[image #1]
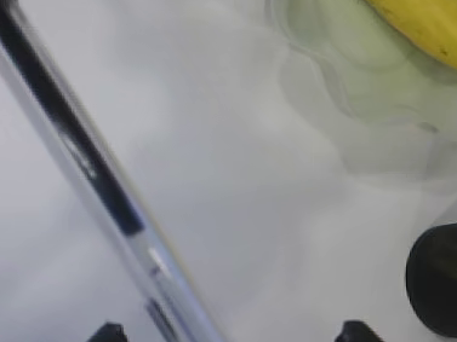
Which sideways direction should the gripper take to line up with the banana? right
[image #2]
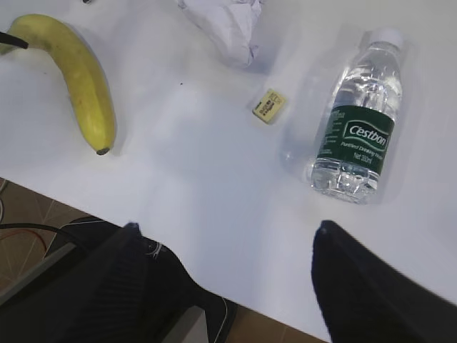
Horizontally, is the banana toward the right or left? left
